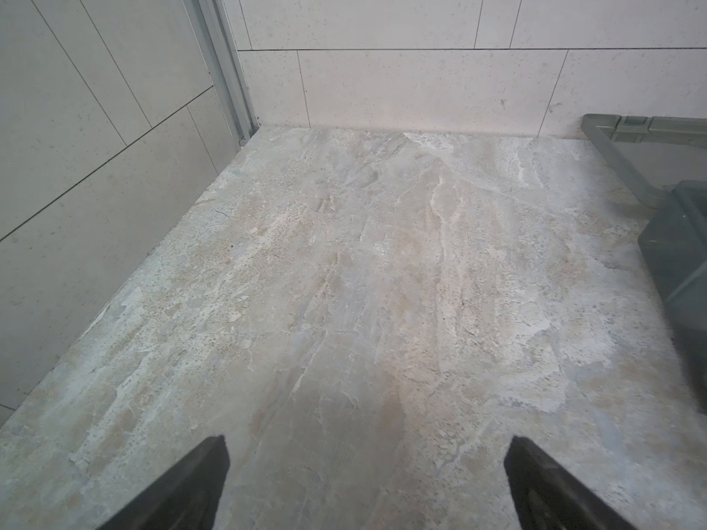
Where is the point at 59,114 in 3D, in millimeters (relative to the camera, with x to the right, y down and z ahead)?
(-224, -107, 243)

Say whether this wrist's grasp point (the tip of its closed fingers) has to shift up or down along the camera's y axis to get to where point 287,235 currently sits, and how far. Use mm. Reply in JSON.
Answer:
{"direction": "up", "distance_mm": 81}

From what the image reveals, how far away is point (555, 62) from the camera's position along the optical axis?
0.33m

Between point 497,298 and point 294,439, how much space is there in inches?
6.23

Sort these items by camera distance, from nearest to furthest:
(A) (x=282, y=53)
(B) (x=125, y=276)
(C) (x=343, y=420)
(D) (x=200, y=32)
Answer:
(C) (x=343, y=420), (B) (x=125, y=276), (D) (x=200, y=32), (A) (x=282, y=53)

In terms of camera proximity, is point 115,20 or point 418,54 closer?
point 115,20

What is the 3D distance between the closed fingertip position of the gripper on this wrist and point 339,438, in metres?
0.07

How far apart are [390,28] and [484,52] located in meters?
0.11

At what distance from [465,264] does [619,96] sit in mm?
300

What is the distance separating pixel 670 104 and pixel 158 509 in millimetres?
526

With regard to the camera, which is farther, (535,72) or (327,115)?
(327,115)

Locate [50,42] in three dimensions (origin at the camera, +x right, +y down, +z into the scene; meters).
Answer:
(-0.218, -0.151, 0.234)

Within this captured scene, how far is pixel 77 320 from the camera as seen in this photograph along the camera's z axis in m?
0.23

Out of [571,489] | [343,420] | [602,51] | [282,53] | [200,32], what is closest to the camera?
[571,489]

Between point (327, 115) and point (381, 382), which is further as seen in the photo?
point (327, 115)

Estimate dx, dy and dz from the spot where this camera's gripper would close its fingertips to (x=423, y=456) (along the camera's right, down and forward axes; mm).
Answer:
(34, 37, 56)

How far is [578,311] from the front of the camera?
19.3 centimetres

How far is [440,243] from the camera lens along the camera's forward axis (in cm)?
24.8

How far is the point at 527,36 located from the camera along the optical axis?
32.6 cm

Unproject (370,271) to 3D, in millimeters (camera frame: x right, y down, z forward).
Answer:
(14, 6, 235)

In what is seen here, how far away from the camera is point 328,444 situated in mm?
156

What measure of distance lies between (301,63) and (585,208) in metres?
0.37

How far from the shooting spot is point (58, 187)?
244 millimetres

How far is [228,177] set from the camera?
14.15 inches

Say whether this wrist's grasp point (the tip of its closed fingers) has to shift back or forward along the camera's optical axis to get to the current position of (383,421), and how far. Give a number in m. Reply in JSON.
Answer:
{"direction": "forward", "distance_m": 0.070}

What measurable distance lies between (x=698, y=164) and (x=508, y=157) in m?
0.18

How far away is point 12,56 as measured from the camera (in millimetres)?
214
